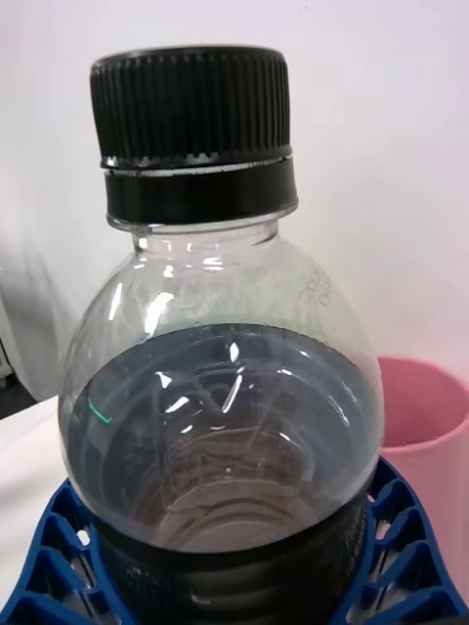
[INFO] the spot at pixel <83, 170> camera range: 874 millimetres.
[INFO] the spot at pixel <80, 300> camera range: 1171 millimetres.
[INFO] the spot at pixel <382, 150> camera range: 371 millimetres.
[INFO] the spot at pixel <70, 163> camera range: 911 millimetres.
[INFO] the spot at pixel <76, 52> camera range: 727 millimetres.
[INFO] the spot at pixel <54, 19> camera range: 747 millimetres.
